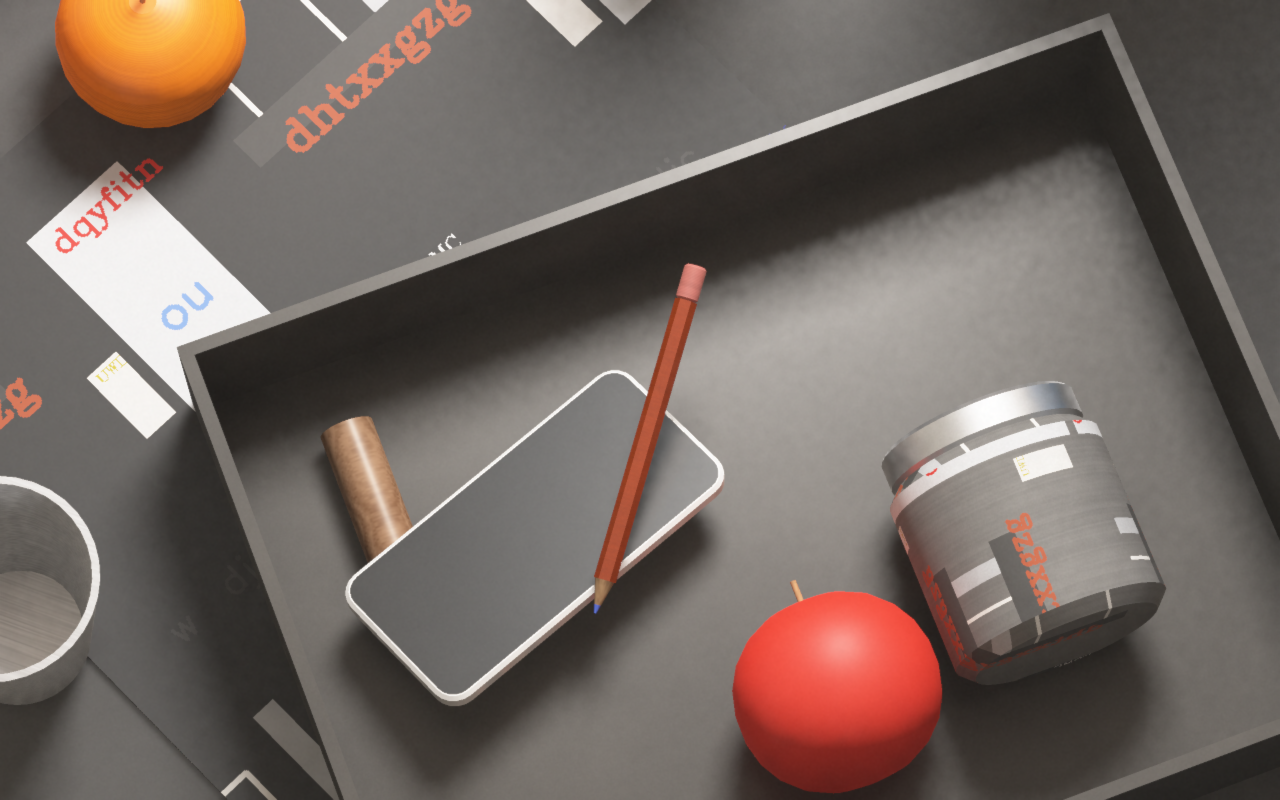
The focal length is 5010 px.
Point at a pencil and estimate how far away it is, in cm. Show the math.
Pixel: (648, 431)
Endpoints: (595, 612), (696, 266)
Apparent span = sqrt((696 - 595)^2 + (612 - 266)^2) = 360 px
True span ≈ 14.4 cm
Depth = focal length * true span / apparent span = 5010 * 14.4 / 360 = 200.4 cm
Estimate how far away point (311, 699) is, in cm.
194.4
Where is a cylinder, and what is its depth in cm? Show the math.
Pixel: (366, 484)
Endpoints: (343, 421), (390, 544)
Apparent span = sqrt((390 - 343)^2 + (544 - 421)^2) = 132 px
True span ≈ 5.5 cm
Depth = focal length * true span / apparent span = 5010 * 5.5 / 132 = 208.8 cm
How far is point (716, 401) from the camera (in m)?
2.06
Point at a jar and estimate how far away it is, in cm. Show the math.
Pixel: (1020, 533)
Endpoints: (965, 403), (1073, 660)
Apparent span = sqrt((1073 - 965)^2 + (660 - 403)^2) = 279 px
True span ≈ 11.7 cm
Depth = focal length * true span / apparent span = 5010 * 11.7 / 279 = 210.1 cm
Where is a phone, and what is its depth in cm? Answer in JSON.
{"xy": [527, 541], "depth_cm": 200.4}
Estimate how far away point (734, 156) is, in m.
2.01
